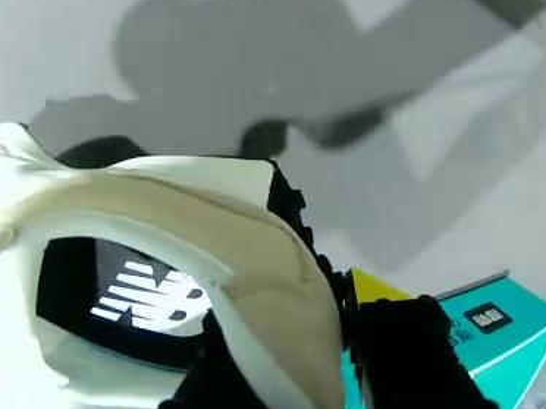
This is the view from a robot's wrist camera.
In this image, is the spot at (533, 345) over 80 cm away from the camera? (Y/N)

N.

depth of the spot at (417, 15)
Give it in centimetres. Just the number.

26.6

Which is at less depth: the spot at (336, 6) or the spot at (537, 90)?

spot at (336, 6)

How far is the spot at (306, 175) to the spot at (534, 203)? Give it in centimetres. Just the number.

38.3

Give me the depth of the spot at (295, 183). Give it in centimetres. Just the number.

31.3

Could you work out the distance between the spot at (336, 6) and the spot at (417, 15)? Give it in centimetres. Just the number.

9.6

